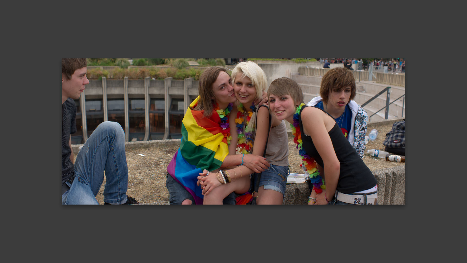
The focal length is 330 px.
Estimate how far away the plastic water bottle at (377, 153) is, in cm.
565.6
